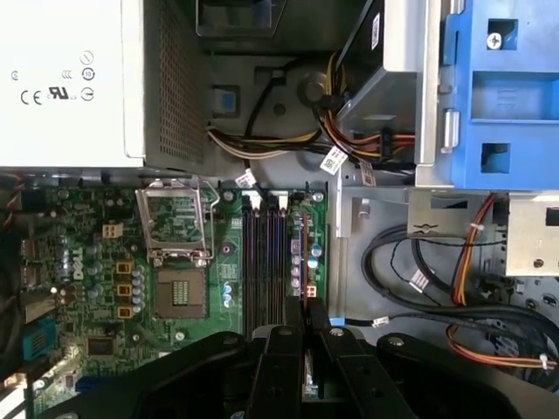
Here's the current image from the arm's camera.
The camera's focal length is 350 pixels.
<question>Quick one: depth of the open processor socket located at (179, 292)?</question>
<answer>~28.2 cm.</answer>
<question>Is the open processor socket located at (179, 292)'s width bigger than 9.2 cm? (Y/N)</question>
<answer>N.</answer>
